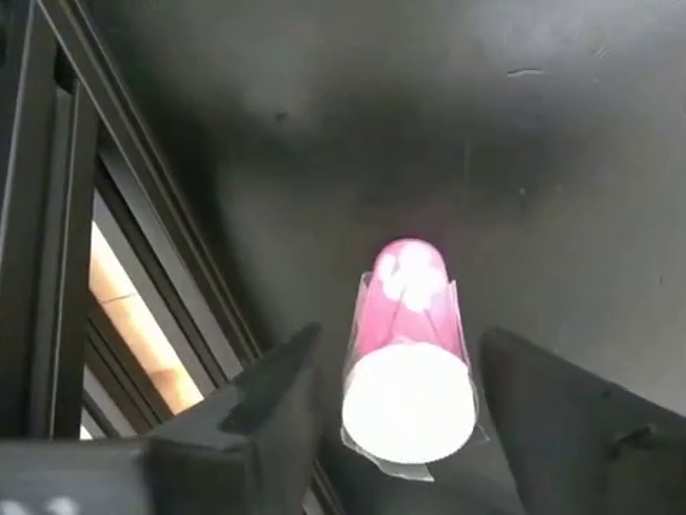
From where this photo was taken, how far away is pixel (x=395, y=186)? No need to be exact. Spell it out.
eighteen centimetres

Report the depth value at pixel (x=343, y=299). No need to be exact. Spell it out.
twenty-two centimetres

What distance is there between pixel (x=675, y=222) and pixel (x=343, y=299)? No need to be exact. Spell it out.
fourteen centimetres

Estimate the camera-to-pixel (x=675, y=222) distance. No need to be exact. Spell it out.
eighteen centimetres

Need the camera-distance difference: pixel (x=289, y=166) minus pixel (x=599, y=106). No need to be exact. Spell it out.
three centimetres

